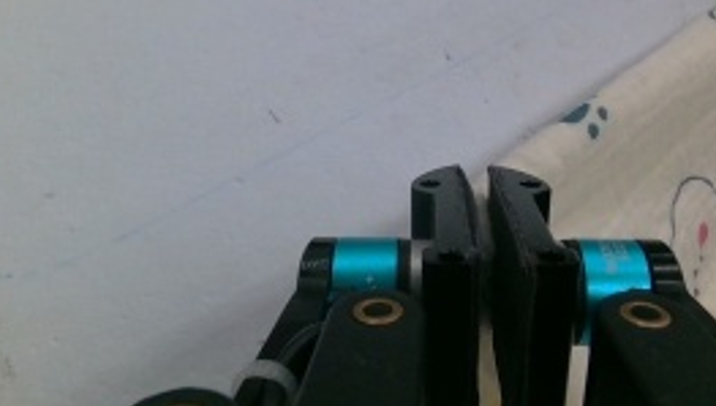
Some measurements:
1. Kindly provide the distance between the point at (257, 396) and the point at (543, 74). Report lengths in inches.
roughly 6.8 inches
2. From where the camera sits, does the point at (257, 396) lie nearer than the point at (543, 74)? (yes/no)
yes
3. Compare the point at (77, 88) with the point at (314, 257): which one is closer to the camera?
Closer: the point at (314, 257)
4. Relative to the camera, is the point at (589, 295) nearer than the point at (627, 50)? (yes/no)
yes
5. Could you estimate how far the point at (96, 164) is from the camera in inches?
Its depth is about 6.1 inches.
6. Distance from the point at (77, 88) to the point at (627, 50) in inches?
That's roughly 7.5 inches.
